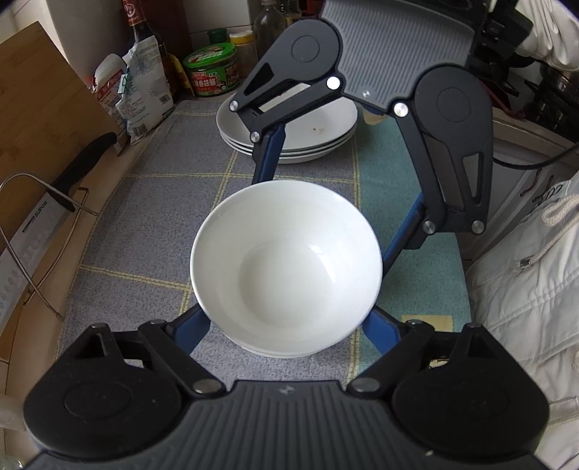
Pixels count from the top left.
[INFO] the surface at x=168, y=270 farther than the surface at x=354, y=237 by: 9.5 centimeters
[INFO] the surface at x=262, y=310-the surface at x=332, y=43 closer to camera: the surface at x=332, y=43
[INFO] the surface at x=335, y=61 camera range: 11.7 centimeters
[INFO] sensor-to-surface at x=129, y=225 distance: 28.8 centimeters
[INFO] estimated depth of the surface at x=234, y=29: 43.1 centimeters
